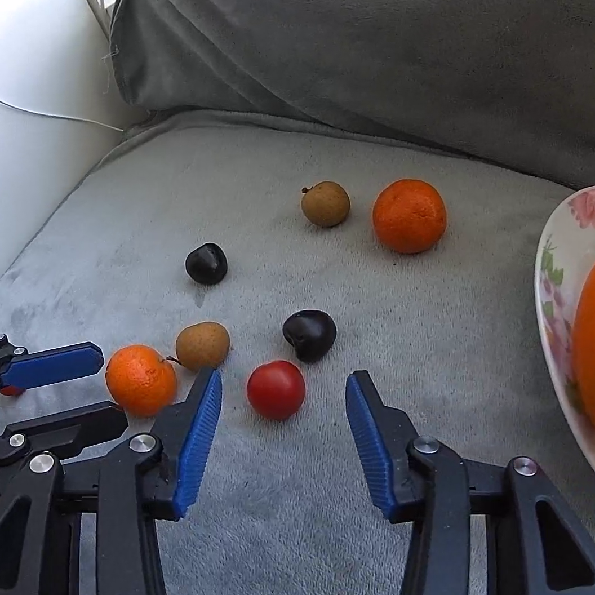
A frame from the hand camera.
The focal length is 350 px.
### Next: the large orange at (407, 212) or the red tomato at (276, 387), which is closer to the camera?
The red tomato is the nearer one.

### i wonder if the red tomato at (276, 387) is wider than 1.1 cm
yes

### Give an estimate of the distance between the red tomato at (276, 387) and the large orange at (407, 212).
That's roughly 0.10 m.

